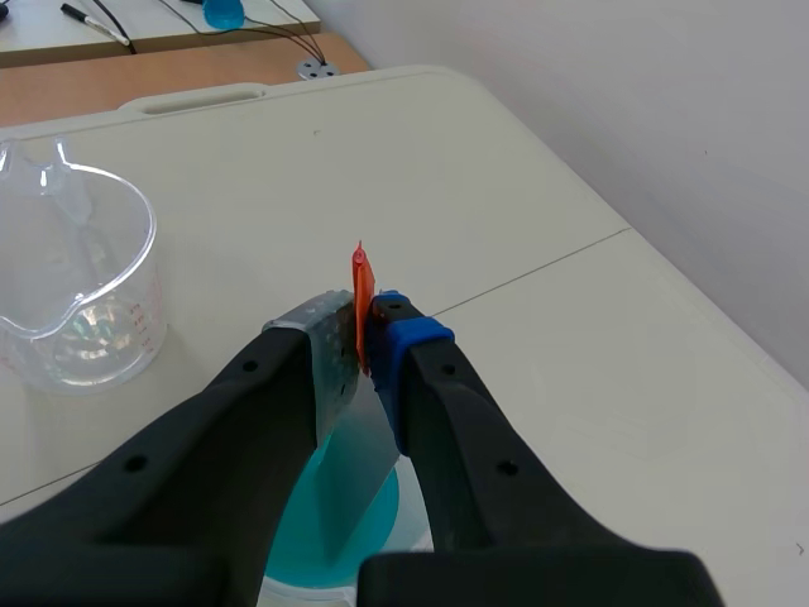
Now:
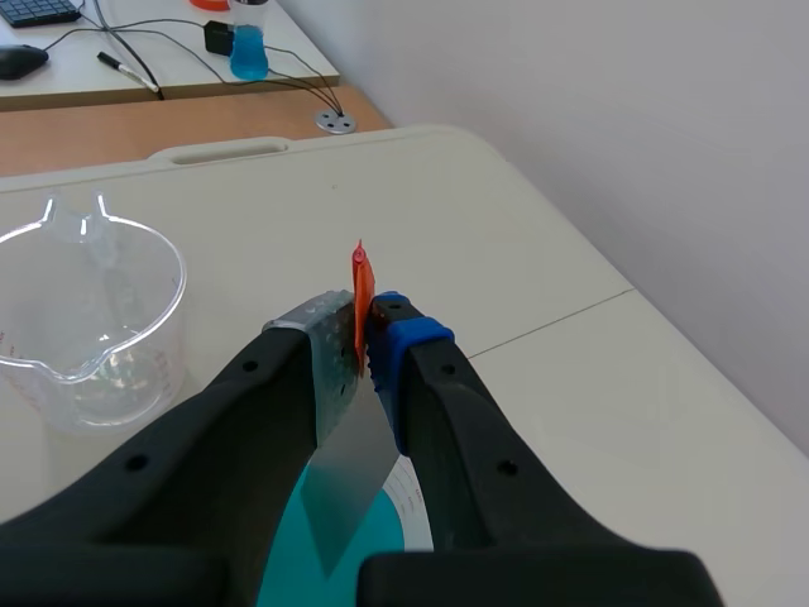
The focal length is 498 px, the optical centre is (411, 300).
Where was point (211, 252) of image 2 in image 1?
[189, 205]
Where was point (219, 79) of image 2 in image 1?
[193, 29]
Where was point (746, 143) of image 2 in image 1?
[748, 68]
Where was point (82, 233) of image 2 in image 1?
[43, 184]
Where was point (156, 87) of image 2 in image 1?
[126, 40]
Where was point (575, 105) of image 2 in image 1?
[568, 38]
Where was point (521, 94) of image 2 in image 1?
[510, 29]
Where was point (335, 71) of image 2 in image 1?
[316, 17]
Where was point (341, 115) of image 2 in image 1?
[324, 64]
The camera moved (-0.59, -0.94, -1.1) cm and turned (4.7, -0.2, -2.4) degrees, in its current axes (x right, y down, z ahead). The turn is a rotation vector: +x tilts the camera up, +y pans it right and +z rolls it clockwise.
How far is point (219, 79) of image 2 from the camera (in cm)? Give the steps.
In image 1: (193, 29)
Lens distortion: small
With the camera's turn undone = (193, 29) rotated by (-4.7, 0.2, 2.4) degrees = (214, 72)
Parallax in y = 72 − 79 = -7 px, too small to triangulate
Estimated depth ≈ 88.5 cm
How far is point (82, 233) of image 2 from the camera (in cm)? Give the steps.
In image 1: (43, 184)
Lens distortion: too large to triangulate
Estimated depth ≈ 25.4 cm
